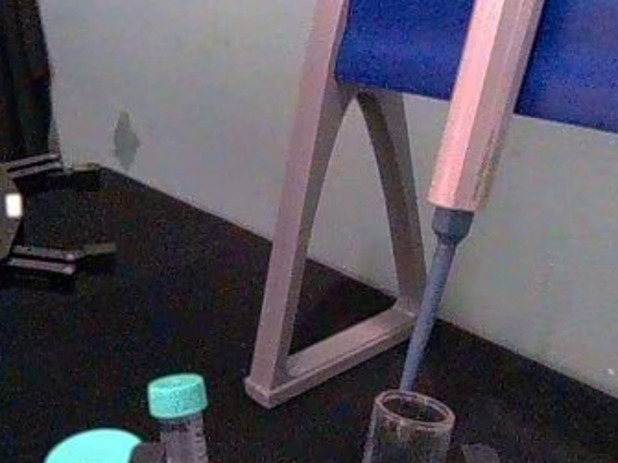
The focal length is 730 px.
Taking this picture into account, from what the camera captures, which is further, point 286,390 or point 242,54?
point 242,54

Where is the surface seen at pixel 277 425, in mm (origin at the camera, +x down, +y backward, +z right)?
(122, -454, -20)

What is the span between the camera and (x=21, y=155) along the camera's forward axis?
1023mm

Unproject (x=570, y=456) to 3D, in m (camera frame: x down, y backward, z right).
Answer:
(0.130, -0.423, 0.151)

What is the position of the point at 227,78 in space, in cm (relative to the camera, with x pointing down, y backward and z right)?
(-15.0, -71.0, -8.0)

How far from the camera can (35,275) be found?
400mm

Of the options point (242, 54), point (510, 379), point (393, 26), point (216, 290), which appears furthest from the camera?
point (242, 54)

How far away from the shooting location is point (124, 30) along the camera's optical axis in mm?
825

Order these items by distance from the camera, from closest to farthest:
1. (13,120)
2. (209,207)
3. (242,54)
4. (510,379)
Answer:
(510,379) < (242,54) < (209,207) < (13,120)

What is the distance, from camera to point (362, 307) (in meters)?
0.595

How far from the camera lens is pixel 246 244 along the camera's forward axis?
71.3 cm

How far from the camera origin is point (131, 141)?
89.0 centimetres

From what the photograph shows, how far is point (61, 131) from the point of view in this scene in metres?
1.035

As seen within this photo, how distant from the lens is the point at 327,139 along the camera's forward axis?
430 mm

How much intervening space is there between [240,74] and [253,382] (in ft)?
1.086

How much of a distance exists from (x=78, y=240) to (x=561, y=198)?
1.553 ft

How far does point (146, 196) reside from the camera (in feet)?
2.764

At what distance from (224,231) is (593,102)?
484mm

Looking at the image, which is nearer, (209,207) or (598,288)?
(598,288)

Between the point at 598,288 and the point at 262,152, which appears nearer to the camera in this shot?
the point at 598,288

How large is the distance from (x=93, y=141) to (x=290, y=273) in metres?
0.611

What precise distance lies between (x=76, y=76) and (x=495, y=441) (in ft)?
2.435

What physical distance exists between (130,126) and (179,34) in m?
0.175
